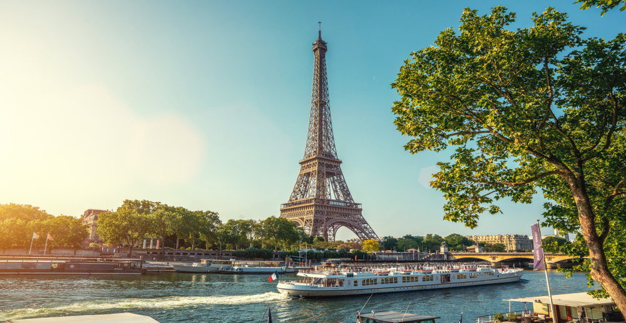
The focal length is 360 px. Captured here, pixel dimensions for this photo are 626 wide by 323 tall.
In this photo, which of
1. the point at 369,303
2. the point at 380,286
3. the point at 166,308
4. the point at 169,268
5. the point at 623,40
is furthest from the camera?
the point at 169,268

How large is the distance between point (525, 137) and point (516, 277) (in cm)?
6659

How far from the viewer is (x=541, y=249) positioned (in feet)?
50.2

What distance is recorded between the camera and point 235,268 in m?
70.4

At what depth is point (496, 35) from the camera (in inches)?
471

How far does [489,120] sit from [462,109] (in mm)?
1902

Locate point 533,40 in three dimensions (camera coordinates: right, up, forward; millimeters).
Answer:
(6849, 3750, 11078)

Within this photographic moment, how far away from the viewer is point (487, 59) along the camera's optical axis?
36.7 ft

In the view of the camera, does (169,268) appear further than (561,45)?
Yes

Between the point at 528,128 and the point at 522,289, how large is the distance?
183 feet

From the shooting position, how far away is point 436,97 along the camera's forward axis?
11.7 meters

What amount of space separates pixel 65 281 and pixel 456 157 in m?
49.8

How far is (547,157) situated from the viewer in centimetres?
1108

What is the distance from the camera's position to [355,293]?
4338cm

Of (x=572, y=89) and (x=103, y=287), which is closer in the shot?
(x=572, y=89)

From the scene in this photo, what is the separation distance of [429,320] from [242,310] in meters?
18.1

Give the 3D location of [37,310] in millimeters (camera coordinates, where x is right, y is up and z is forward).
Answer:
(-19837, -10787, 25734)

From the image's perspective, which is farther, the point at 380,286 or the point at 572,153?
the point at 380,286

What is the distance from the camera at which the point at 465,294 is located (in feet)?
157

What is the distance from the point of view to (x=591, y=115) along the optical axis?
12.1 meters

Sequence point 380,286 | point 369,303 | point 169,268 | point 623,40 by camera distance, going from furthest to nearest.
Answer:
point 169,268
point 380,286
point 369,303
point 623,40

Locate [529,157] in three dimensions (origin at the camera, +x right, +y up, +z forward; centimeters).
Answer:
(881, 18, 1453)

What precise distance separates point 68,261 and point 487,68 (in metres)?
66.9
